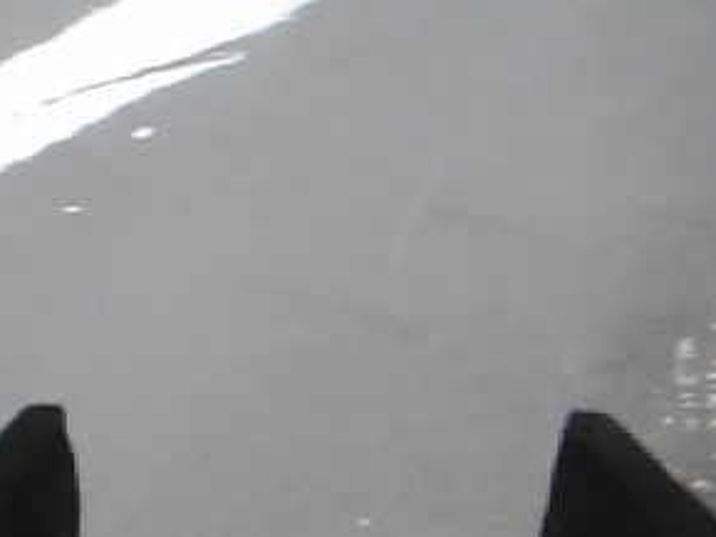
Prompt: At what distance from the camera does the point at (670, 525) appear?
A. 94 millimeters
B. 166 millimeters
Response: A

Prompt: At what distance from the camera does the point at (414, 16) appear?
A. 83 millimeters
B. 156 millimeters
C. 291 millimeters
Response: C

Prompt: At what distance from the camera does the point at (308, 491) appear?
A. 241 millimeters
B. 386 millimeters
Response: A

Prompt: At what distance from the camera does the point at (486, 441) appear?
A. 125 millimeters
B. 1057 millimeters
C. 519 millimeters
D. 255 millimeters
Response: D

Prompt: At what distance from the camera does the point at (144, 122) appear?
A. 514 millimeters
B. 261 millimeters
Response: B

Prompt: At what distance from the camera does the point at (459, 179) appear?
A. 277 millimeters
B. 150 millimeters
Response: A

